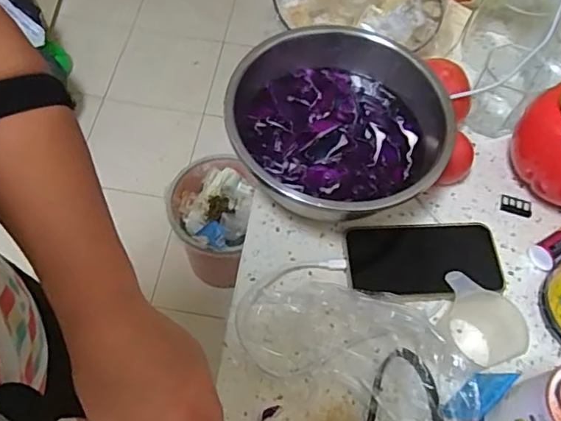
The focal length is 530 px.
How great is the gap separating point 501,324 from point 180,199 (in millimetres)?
776

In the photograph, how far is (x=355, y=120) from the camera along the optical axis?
0.55 meters

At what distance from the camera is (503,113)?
0.61 metres

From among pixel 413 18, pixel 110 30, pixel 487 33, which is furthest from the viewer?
pixel 110 30

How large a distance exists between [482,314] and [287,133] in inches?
10.17

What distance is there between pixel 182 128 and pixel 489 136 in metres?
1.09

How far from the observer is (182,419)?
0.30 metres

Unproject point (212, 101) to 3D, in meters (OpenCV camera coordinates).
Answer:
(-0.213, -0.339, 1.647)

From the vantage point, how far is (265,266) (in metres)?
0.51

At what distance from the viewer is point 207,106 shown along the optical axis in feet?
5.42

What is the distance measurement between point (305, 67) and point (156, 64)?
1238mm

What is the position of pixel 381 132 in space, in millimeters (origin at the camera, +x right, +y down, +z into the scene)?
(105, -80, 544)

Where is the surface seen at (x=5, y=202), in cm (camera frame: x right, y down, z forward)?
(-15.9, -0.5, 30.3)

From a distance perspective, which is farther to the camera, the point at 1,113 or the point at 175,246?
the point at 175,246

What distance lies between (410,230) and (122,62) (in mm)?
1441

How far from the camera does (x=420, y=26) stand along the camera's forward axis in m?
0.62

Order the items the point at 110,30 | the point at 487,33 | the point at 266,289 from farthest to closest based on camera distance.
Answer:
the point at 110,30 > the point at 487,33 > the point at 266,289

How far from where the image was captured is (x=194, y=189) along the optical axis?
1.19 meters

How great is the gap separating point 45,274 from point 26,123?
0.09 m

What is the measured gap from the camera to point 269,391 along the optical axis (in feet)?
1.49

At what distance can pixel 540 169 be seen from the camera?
0.54 meters

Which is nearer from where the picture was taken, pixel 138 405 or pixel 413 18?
pixel 138 405

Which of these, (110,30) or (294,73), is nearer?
(294,73)
